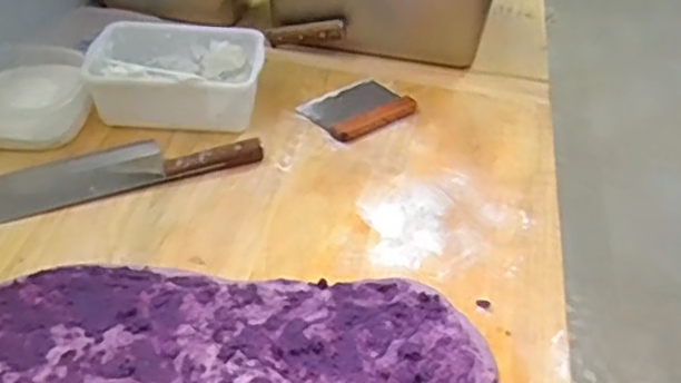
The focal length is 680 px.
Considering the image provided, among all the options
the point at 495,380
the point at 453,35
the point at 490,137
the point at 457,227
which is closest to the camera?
the point at 495,380

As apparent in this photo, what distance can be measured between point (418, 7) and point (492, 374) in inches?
23.89

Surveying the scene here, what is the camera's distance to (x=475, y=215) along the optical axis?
83.6cm

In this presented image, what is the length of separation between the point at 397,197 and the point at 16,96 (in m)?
0.531

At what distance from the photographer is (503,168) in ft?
2.989

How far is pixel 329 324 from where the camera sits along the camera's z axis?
0.675m

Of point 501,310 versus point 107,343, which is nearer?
point 107,343

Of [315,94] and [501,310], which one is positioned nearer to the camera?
[501,310]

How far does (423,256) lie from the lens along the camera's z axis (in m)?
0.775

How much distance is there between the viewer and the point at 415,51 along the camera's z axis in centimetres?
111.0

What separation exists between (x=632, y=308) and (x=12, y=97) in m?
1.589

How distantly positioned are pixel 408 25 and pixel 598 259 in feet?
3.545

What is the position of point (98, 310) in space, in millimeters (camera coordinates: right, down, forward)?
(-241, 118, 678)

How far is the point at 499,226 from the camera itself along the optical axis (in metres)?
0.825

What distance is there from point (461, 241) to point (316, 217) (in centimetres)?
17.3

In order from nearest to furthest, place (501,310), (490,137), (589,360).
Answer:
1. (501,310)
2. (490,137)
3. (589,360)

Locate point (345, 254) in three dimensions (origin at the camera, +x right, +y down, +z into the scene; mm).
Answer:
(6, 71, 767)

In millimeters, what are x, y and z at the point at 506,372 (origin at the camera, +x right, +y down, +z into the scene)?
(163, 177, 665)

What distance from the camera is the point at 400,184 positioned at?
0.875m

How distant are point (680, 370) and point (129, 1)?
1.627 metres

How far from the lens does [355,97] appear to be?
1.042m

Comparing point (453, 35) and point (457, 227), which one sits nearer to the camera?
point (457, 227)

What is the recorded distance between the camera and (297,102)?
3.404 feet
